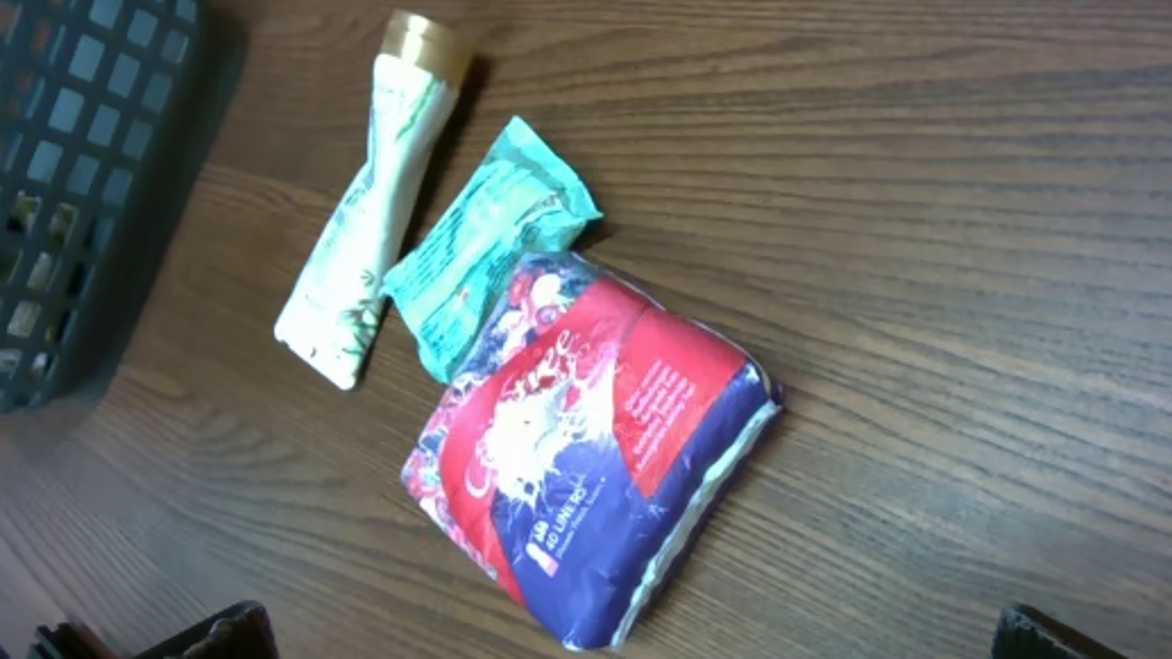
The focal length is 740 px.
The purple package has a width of 12.3 cm.
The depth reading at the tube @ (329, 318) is 42.7 cm.
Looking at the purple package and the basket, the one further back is the basket.
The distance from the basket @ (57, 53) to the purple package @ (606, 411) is 44.3 cm.
